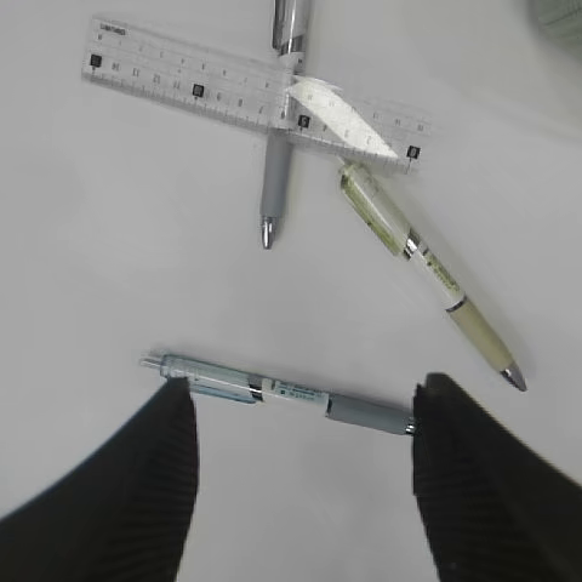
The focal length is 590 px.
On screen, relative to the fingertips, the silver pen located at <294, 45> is higher.
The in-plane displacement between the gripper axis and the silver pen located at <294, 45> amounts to 0.0 centimetres to the left and 5.4 centimetres up.
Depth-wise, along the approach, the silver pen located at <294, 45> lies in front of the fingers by 17.6 centimetres.
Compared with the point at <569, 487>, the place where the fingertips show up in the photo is higher.
